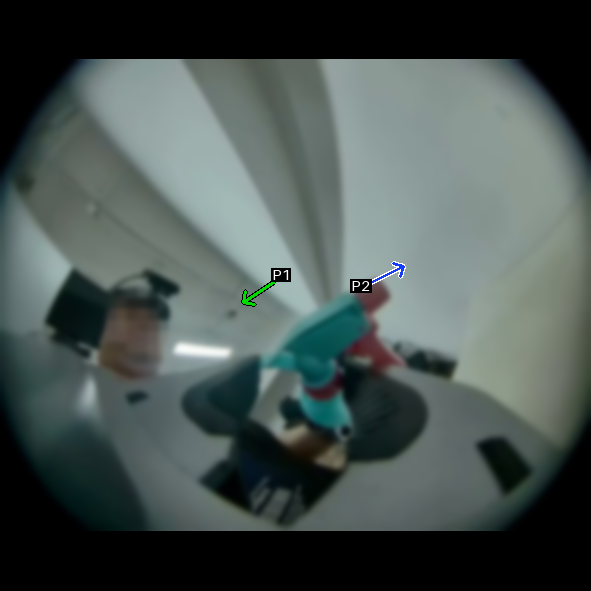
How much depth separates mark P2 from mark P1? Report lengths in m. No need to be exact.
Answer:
2.25 m
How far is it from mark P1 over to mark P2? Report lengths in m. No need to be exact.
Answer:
2.77 m
